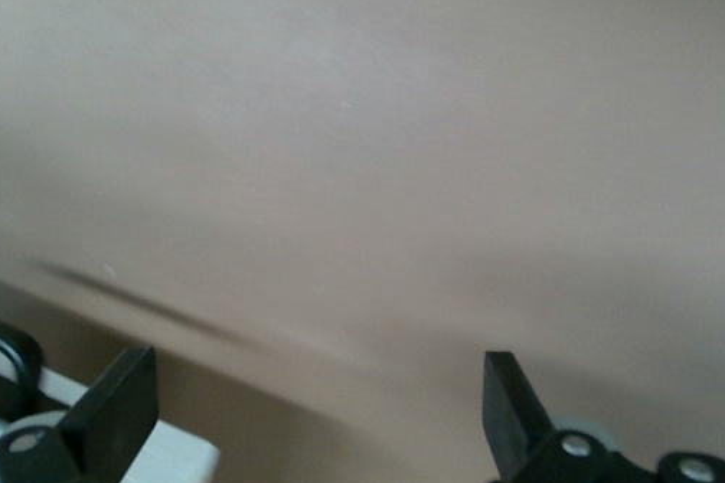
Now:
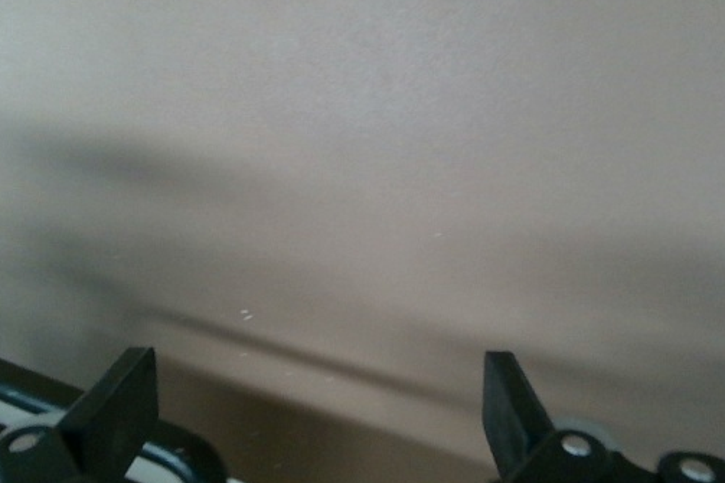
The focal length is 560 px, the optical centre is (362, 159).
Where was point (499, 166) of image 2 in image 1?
[299, 173]
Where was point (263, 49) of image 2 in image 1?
[137, 62]
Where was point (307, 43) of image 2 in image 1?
[172, 62]
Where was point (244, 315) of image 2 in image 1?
[103, 268]
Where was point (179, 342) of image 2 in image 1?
[49, 286]
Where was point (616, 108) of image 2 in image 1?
[382, 140]
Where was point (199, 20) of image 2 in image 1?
[90, 31]
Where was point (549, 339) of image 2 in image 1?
[322, 304]
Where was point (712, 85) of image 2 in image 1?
[446, 132]
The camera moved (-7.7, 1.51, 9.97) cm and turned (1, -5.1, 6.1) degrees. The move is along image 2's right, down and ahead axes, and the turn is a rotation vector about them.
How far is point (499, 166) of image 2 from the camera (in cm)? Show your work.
Match in image 1: (299, 173)
Lens distortion: small
Corrected for the turn = (299, 173) rotated by (-1, 5.1, -6.1) degrees = (351, 187)
Parallax in x = 351 - 499 = -148 px
Pixels from centre = 351 - 362 = -11 px
Depth = (focal length * move right - pixels from centre * move ahead) / parallax = (560 * (-7.7) - (-11) * 9.97) / (-148) = (-4312 - (-109.67)) / (-148) = -4202.33 / (-148) = 28.4 cm
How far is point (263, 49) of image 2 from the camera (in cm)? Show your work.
Match in image 1: (137, 62)
Lens distortion: small
Corrected for the turn = (137, 62) rotated by (-1, 5.1, -6.1) degrees = (185, 96)
Parallax in x = 185 - 263 = -78 px
Pixels from centre = 185 - 362 = -177 px
Depth = (focal length * move right - pixels from centre * move ahead) / parallax = (560 * (-7.7) - (-177) * 9.97) / (-78) = (-4312 - (-1764.69)) / (-78) = -2547.31 / (-78) = 32.7 cm
